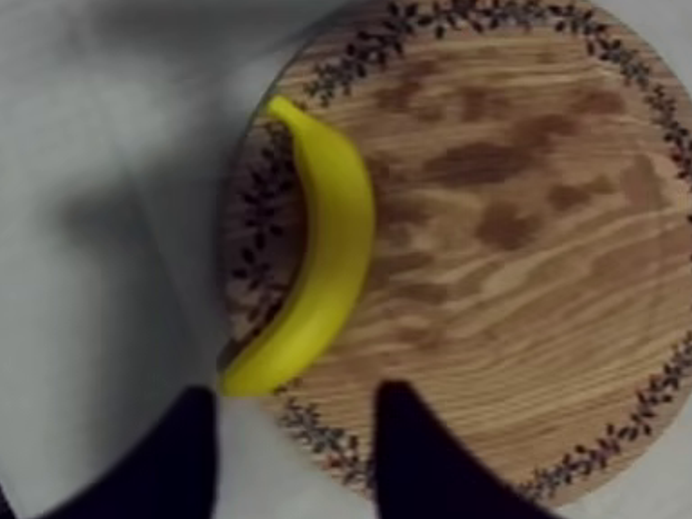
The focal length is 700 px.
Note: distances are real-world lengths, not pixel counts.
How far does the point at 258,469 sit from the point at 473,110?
8.98 inches

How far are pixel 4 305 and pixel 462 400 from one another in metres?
0.256

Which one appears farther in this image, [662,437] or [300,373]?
[662,437]

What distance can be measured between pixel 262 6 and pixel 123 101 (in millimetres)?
89

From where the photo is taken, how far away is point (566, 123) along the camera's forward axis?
0.381 metres

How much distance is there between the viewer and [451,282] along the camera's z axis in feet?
1.232

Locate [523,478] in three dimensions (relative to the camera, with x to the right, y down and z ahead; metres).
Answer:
(0.103, 0.126, 0.381)

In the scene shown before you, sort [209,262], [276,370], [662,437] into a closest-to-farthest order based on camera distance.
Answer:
1. [276,370]
2. [209,262]
3. [662,437]

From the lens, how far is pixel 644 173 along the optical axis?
0.386 meters

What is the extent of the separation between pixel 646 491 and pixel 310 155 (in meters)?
0.303

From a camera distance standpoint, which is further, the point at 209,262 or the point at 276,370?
the point at 209,262

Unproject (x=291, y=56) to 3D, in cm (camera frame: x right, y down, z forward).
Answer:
(-2.8, -10.6, 35.5)

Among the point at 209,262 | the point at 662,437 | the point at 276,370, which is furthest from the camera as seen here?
the point at 662,437

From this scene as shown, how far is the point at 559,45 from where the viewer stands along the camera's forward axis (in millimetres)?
372

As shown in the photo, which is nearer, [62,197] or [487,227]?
[62,197]

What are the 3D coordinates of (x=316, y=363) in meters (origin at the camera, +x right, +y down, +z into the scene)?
(-0.015, 0.054, 0.363)

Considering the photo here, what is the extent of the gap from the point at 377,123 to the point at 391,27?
2.05 inches

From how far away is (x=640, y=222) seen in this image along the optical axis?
390 mm

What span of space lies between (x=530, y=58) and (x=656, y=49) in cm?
9.1

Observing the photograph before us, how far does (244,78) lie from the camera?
353 millimetres

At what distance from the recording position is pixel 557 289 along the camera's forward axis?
1.263ft

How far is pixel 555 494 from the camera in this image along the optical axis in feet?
1.257

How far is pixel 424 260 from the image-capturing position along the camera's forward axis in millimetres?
373
